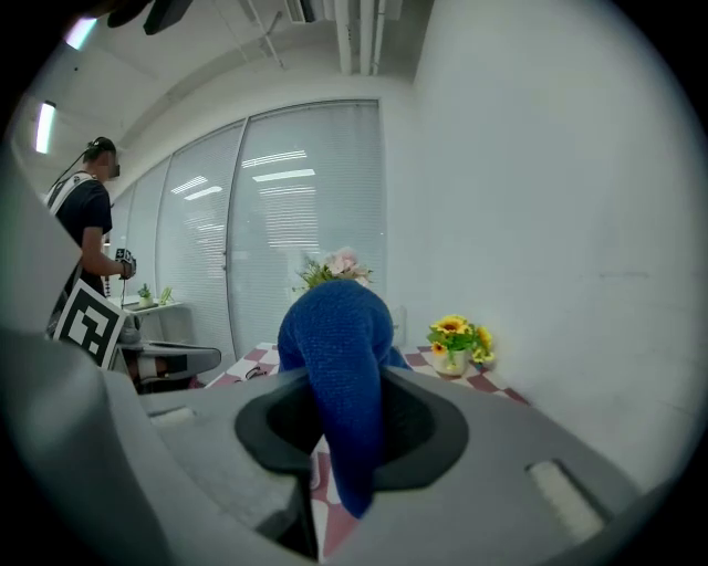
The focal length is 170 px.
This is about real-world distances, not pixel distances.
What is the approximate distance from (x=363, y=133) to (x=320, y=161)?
14.68 inches

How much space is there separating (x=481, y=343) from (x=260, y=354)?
70.2 centimetres

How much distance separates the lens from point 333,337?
0.077m

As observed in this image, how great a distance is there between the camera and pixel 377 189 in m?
0.958

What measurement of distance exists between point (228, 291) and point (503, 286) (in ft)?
4.873

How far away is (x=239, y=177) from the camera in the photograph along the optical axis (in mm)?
965

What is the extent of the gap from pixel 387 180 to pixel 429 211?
32.7cm

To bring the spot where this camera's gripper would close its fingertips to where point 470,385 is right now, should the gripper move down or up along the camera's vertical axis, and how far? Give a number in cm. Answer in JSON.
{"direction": "down", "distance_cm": 22.0}

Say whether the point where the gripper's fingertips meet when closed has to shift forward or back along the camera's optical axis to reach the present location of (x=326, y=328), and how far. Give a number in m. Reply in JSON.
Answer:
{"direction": "back", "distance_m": 0.029}

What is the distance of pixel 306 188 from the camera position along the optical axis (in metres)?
0.968

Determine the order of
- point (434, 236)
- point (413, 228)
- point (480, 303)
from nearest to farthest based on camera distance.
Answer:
1. point (480, 303)
2. point (434, 236)
3. point (413, 228)

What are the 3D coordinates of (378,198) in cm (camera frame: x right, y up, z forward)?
(14.3, 52.2, 96.2)

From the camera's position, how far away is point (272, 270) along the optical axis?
1016mm

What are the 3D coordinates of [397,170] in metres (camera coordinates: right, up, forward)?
(0.261, 0.697, 0.907)

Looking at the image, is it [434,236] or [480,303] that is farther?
[434,236]

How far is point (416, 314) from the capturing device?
95.8cm

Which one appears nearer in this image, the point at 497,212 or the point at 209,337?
the point at 497,212

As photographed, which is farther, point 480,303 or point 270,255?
point 270,255

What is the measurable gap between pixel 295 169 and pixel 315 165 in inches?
5.48

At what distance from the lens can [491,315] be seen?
1.355 feet

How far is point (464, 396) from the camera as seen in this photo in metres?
0.055

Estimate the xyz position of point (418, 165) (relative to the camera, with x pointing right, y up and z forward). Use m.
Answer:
(0.401, 0.749, 0.896)

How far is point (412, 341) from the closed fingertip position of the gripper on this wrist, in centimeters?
99.1

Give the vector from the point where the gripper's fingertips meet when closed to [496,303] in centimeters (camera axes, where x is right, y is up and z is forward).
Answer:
(41.6, -0.8, 29.2)

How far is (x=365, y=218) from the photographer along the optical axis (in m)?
0.975

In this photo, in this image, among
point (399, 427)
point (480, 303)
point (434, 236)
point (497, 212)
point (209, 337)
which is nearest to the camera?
point (399, 427)

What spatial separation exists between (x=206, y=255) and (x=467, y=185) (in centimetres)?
163.9
